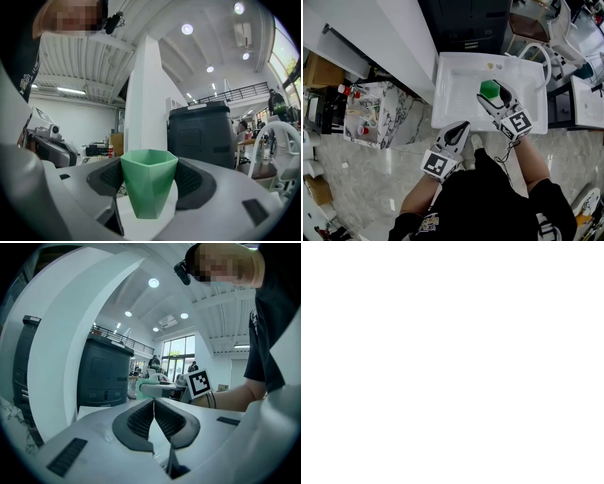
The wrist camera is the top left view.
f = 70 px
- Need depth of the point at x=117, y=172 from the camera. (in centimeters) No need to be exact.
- It's 6 cm away.
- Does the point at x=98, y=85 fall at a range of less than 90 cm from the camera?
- Nope
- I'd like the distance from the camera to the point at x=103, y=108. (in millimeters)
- 3508 mm.
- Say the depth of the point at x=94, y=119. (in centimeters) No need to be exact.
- It's roughly 317 cm from the lens.
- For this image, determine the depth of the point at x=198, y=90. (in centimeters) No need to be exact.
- 493 cm, roughly.
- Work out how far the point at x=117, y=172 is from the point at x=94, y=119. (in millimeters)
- 4250 mm or so.
